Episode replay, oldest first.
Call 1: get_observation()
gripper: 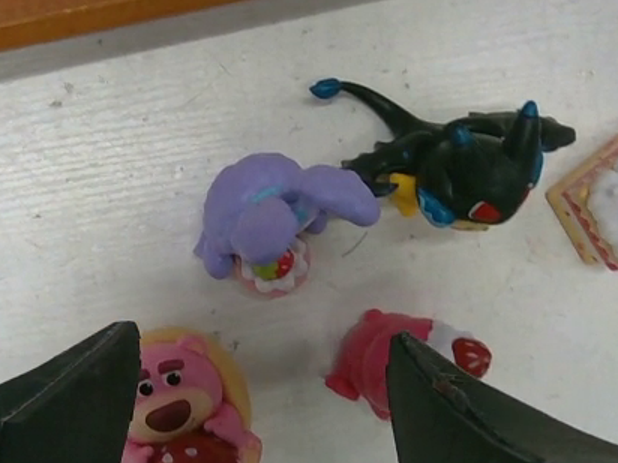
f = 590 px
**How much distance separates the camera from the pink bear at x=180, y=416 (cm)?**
approximately 17.9 cm

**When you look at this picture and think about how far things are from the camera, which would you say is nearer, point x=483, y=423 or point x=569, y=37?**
point x=483, y=423

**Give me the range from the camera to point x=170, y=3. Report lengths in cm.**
approximately 19.6 cm

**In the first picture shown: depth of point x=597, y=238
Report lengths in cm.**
approximately 24.0 cm

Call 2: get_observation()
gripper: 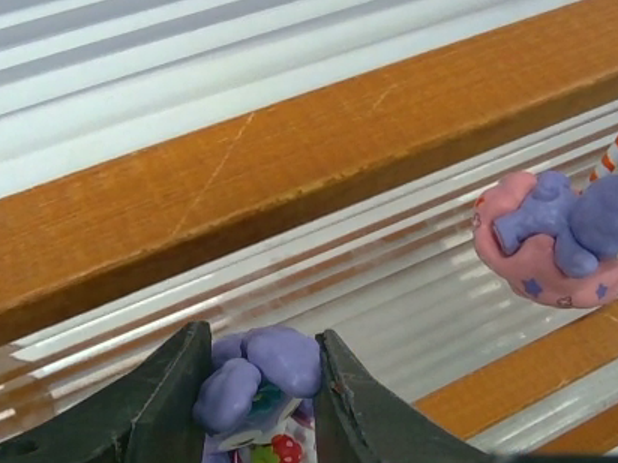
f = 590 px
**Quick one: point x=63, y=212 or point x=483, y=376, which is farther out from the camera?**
point x=483, y=376

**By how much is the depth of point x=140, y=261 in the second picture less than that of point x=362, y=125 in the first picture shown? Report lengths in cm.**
15.2 cm

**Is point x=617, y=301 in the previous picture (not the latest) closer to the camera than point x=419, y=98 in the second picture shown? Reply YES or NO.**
NO

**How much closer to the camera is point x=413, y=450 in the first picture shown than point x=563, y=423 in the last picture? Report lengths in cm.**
24.9 cm

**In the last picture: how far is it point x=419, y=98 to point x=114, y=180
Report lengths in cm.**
approximately 5.0 cm

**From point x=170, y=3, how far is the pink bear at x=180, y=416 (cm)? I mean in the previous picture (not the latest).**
approximately 13.3 cm

